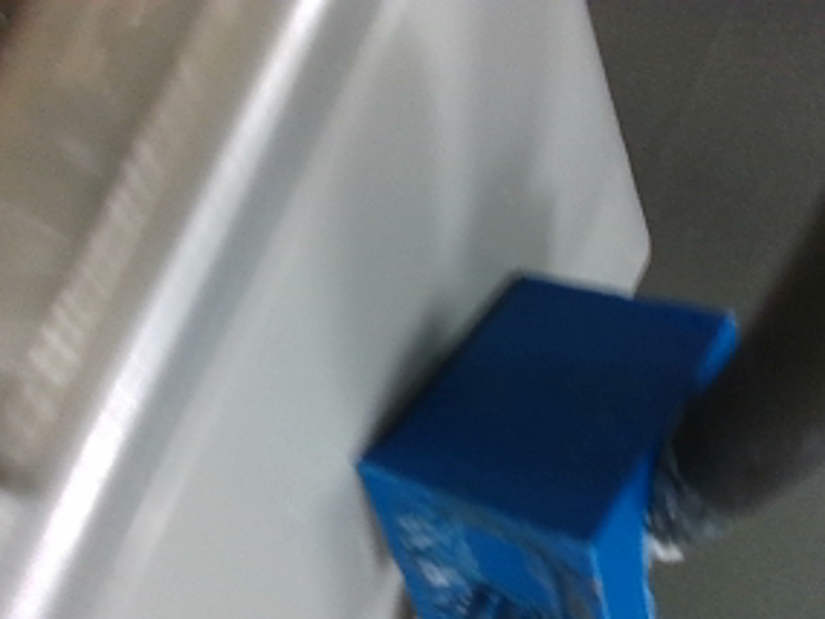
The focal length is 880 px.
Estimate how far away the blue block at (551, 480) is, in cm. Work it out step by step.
Actual size ≈ 4.0 cm
Edge pixels: (383, 440), (647, 503)
Size in the image = √((647 - 383)² + (503 - 440)²) = 271 px
Depth = focal length × actual size / size in the image = 880 × 4.0 / 271 = 13.0 cm
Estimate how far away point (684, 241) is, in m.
0.424
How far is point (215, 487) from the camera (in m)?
0.102
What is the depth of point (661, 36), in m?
0.455
